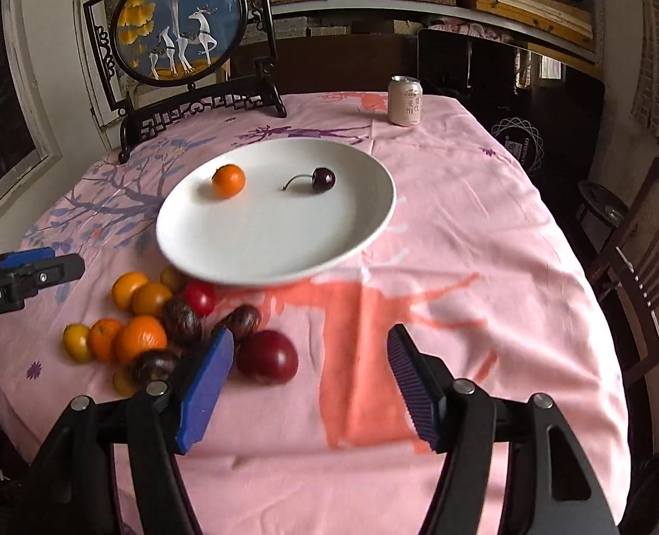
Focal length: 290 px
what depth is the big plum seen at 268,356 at 6.6 inches
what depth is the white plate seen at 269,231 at 11.2 inches
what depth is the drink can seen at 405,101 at 17.5 inches
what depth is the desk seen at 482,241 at 10.2 inches
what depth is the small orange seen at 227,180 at 12.0 inches
